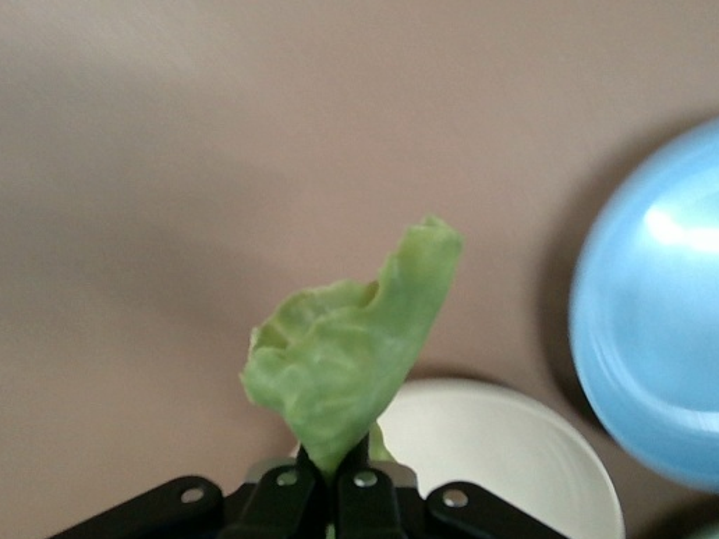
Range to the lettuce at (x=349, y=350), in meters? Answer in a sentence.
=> In this image, the depth of the lettuce at (x=349, y=350) is roughly 0.146 meters.
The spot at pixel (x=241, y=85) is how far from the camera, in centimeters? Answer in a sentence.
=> The range from the camera to the spot at pixel (x=241, y=85) is 27.3 centimeters.
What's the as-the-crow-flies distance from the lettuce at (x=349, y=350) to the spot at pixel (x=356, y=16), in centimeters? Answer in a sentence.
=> A string stretched from the lettuce at (x=349, y=350) to the spot at pixel (x=356, y=16) would measure 18.9 centimeters.
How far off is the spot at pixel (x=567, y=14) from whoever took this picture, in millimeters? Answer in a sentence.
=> The range from the camera to the spot at pixel (x=567, y=14) is 260 millimeters.
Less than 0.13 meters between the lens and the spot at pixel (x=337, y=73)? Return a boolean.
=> False
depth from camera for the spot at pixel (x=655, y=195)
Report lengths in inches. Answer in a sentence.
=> The camera sees the spot at pixel (x=655, y=195) at a depth of 10.2 inches.
